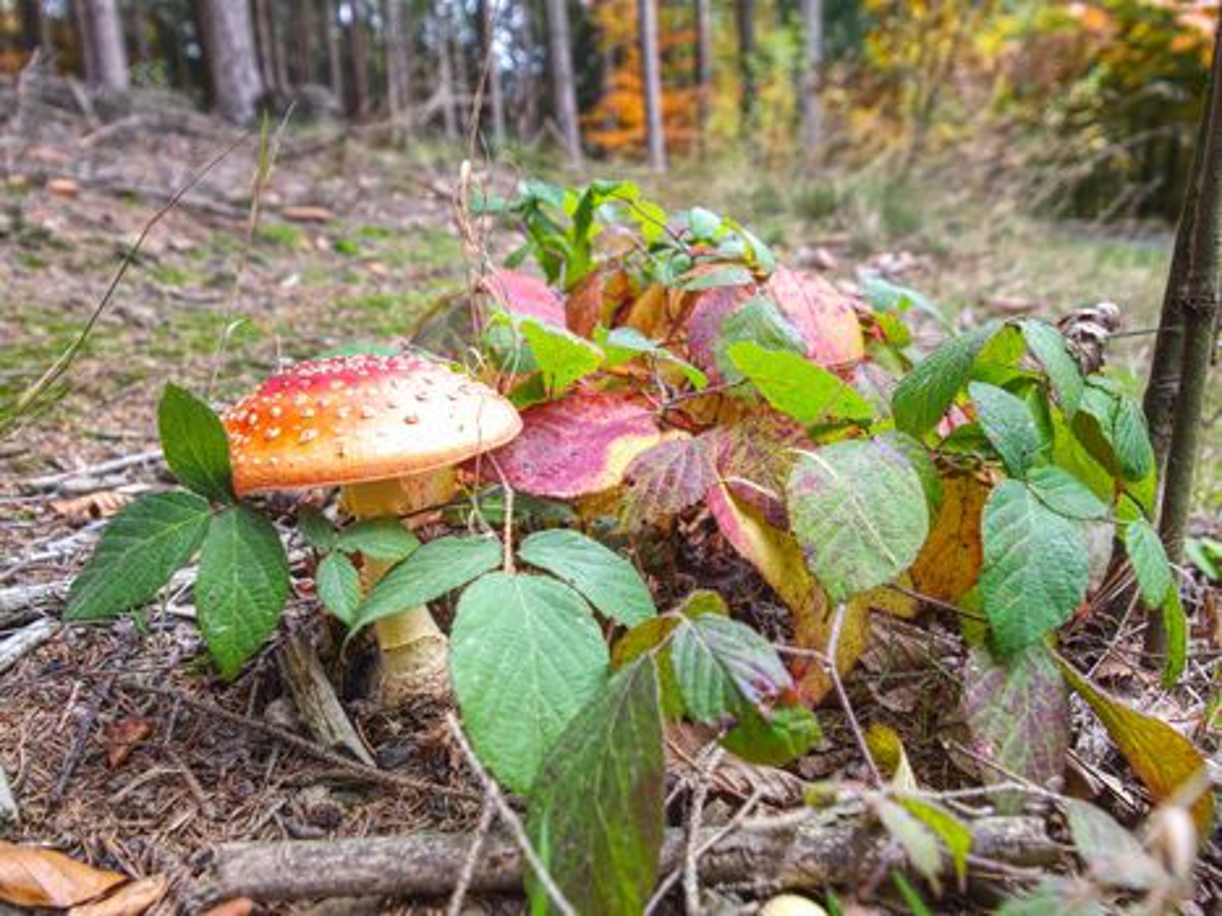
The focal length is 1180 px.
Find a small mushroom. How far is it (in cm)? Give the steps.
Location: (372, 461)
Opposite edges: (336, 357), (443, 687)
Span in the image = sqrt((443 - 336)^2 + (687 - 357)^2) = 347 px
Physical span: about 11.7 cm
Distance = focal length * physical span / span in the image = 1180 * 11.7 / 347 = 39.8 cm
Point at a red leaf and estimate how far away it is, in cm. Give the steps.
Location: (576, 446)
Opposite edges: (485, 475), (652, 420)
Span in the image = sqrt((652 - 485)^2 + (475 - 420)^2) = 176 px
Physical span: about 6.2 cm
Distance = focal length * physical span / span in the image = 1180 * 6.2 / 176 = 41.6 cm
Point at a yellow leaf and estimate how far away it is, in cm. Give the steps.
Location: (791, 592)
Opposite edges: (720, 482), (846, 671)
Span in the image = sqrt((846 - 720)^2 + (671 - 482)^2) = 227 px
Physical span: about 7.5 cm
Distance = focal length * physical span / span in the image = 1180 * 7.5 / 227 = 39.0 cm
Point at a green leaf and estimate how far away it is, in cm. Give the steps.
Location: (522, 668)
Opposite edges: (514, 789), (532, 577)
Span in the image = sqrt((532 - 514)^2 + (789 - 577)^2) = 213 px
Physical span: about 5.9 cm
Distance = focal length * physical span / span in the image = 1180 * 5.9 / 213 = 32.7 cm
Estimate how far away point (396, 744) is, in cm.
42.6
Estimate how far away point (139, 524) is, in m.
0.39
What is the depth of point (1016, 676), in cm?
36.0
